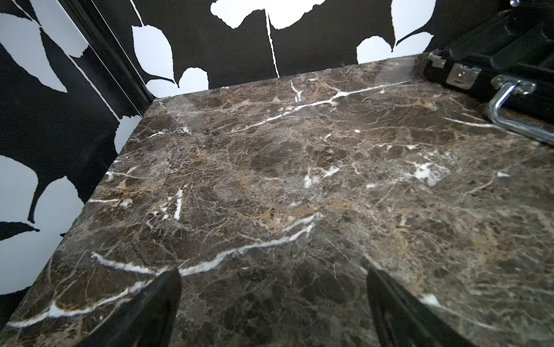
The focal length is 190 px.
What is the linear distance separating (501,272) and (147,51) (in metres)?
0.538

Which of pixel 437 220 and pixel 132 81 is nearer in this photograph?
pixel 437 220

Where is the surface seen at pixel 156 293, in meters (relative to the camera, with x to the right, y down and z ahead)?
(-0.047, 0.047, 0.078)

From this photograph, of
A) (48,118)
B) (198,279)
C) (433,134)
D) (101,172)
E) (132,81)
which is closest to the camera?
(198,279)

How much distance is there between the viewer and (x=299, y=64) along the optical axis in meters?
0.394

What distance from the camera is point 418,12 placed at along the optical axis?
1.113 feet

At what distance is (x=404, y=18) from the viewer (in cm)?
34.6

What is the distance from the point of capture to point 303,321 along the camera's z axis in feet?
0.453

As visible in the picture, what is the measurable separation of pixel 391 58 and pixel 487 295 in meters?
0.355

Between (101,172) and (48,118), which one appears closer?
(48,118)

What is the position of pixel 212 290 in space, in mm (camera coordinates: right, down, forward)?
(-49, 94, 160)

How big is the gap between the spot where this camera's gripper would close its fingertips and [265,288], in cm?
7.2

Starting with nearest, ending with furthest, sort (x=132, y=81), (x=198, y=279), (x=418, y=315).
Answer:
(x=418, y=315) < (x=198, y=279) < (x=132, y=81)

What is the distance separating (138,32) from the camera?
34.6 centimetres

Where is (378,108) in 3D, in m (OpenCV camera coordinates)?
(0.149, -0.078, 0.272)

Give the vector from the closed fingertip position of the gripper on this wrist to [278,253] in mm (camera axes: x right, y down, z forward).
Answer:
(5, 19, 75)

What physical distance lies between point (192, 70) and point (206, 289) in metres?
0.381

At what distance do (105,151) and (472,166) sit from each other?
51.3 cm

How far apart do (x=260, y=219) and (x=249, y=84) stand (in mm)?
271

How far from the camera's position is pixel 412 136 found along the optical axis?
0.753 ft

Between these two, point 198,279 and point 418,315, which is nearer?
point 418,315

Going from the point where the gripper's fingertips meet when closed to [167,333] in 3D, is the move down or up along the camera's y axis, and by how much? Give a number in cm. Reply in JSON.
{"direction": "down", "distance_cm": 1.7}

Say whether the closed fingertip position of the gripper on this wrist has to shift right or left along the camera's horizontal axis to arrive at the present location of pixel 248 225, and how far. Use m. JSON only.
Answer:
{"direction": "left", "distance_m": 0.024}

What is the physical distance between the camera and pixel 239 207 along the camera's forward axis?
206mm

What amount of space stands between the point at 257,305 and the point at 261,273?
2.1 centimetres

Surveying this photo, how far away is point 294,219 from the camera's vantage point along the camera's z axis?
188 mm

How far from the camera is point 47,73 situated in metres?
0.268
